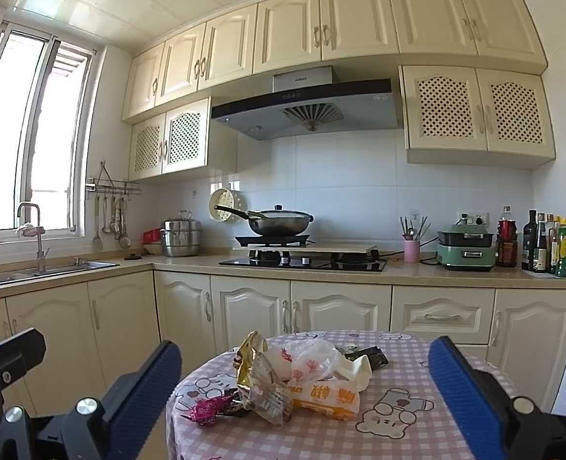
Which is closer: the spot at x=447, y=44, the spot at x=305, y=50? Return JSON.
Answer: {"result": "spot at x=447, y=44"}
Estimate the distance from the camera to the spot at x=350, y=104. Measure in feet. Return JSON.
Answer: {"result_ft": 4}
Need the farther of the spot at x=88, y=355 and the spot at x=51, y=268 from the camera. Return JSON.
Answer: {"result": "spot at x=51, y=268"}
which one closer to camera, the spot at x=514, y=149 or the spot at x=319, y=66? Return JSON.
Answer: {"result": "spot at x=514, y=149"}
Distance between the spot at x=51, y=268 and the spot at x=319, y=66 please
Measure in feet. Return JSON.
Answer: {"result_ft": 6}
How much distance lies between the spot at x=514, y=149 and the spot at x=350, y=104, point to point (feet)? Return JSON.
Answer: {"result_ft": 3}
